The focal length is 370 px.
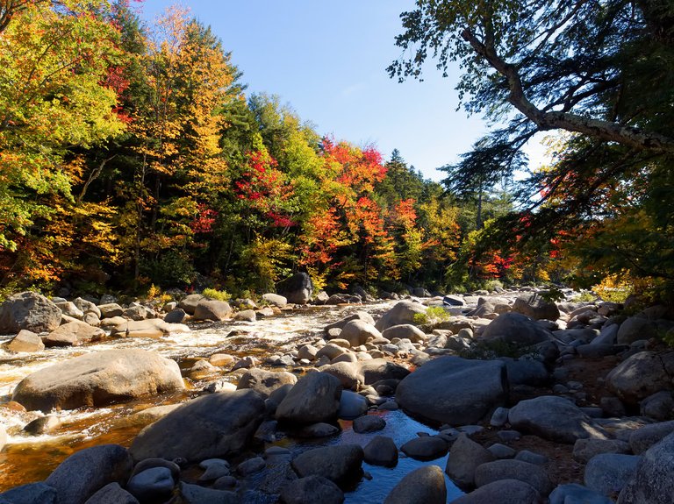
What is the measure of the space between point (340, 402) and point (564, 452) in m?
2.78

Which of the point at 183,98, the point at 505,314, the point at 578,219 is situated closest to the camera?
the point at 578,219

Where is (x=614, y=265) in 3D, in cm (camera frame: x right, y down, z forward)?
(260, 12, 343)

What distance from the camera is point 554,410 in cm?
421

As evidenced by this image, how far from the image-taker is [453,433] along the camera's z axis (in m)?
4.45

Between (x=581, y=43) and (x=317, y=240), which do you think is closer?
(x=581, y=43)

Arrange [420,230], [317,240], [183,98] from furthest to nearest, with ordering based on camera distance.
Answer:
1. [420,230]
2. [317,240]
3. [183,98]

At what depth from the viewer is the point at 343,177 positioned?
24.7 metres

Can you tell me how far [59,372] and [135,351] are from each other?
106cm

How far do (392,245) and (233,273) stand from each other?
12169 millimetres

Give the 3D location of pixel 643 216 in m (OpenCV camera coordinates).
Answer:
(3.94, -0.46, 4.70)

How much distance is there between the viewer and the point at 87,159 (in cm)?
1681

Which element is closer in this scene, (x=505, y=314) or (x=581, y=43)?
(x=581, y=43)

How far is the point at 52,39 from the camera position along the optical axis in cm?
895

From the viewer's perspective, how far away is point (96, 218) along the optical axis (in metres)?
16.0

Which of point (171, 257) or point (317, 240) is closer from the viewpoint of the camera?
point (171, 257)

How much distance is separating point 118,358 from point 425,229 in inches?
1205

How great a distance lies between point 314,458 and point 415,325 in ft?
26.0

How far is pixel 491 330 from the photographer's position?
8.24m

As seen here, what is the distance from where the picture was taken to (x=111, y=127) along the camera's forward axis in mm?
12062

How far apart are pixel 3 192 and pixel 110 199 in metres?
6.98

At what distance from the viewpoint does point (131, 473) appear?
11.8ft

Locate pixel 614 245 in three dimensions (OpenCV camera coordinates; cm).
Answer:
(296, -7, 390)
